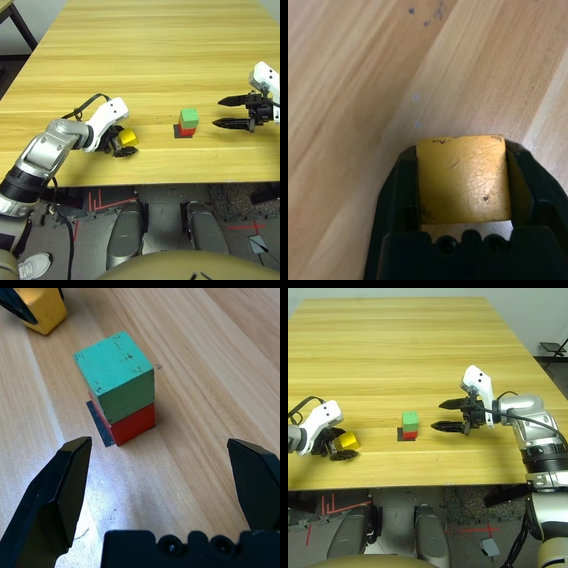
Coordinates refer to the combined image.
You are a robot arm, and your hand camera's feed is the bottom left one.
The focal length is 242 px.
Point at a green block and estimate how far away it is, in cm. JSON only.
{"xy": [121, 372], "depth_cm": 15.0}
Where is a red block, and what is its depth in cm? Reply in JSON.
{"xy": [134, 423], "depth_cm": 19.5}
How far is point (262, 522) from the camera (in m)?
0.09
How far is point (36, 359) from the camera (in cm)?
26.3
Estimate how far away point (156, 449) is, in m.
0.21
